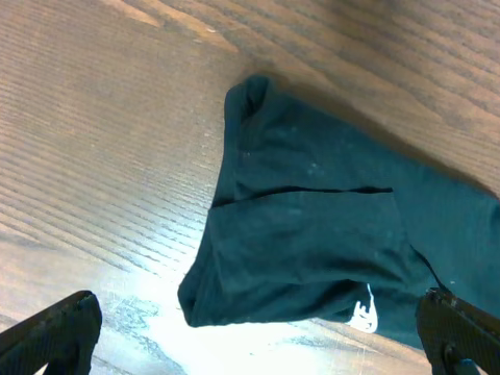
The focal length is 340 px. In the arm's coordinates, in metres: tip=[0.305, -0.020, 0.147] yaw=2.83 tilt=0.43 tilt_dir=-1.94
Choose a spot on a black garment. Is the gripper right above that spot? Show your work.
Black garment: pixel (334, 213)
Where the gripper would land: (253, 228)
Error right in the image ~ 0.060 m
Error up in the image ~ 0.013 m
Image right, in the arm's axes = (cos(yaw), sin(yaw)) = (cos(2.83), sin(2.83)) = (-0.952, 0.307)
Image up, in the arm's axes = (-sin(yaw), cos(yaw)) = (-0.307, -0.952)
Move = error right * image right + error up * image up = 0.060 * (-0.952, 0.307) + 0.013 * (-0.307, -0.952) = (-0.061, 0.006) m
Target = tip + move = (0.305, -0.020) + (-0.061, 0.006) = (0.244, -0.014) m
Length of the move = sqrt((-0.061)**2 + 0.006**2) = 0.061 m
Lined up (within 0.02 m)? 0.061 >= 0.02, so no
